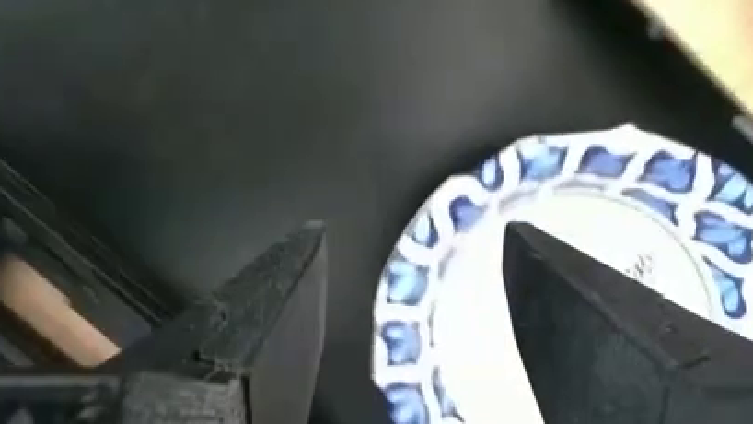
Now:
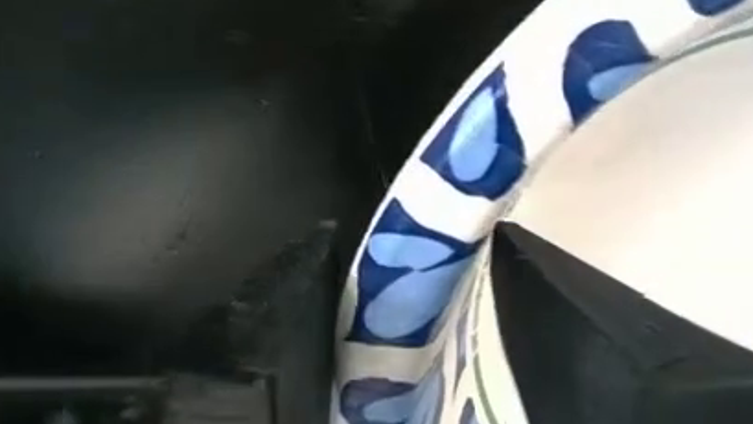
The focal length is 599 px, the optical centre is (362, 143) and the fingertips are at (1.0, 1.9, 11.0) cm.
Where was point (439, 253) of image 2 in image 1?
[410, 269]
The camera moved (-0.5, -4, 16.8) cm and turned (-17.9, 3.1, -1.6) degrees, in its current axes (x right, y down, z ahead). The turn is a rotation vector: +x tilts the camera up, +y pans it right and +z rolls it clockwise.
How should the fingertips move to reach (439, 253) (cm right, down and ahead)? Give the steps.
Match in image 1: (410, 269)
Lens distortion: small
Without the rotation = (410, 269) rotated by (17.9, -3.1, 1.6) degrees = (376, 81)
Parallax in y = 81 - 253 = -172 px
Pixels from centre = 81 - 143 = -62 px
Depth = (focal length * move down - pixels from centre * move ahead) / parallax = (599 * (-4) - (-62) * 16.8) / (-172) = (-2396 - (-1041.6)) / (-172) = -1354.4 / (-172) = 7.9 cm
Right of the camera = (x - centre x) * depth / focal length = (439 - 362) * 7.9 / 599 = 1.0 cm
Down from the camera = (y - centre y) * depth / focal length = (253 - 143) * 7.9 / 599 = 1.5 cm
From the fingertips = (right, down, depth) - fingertips = (1.0, 1.5, 7.9) - (1.0, 1.9, 11.0) = (0.0, -0.4, -3.1) cm
Would closing now pinch that exact spot? maybe
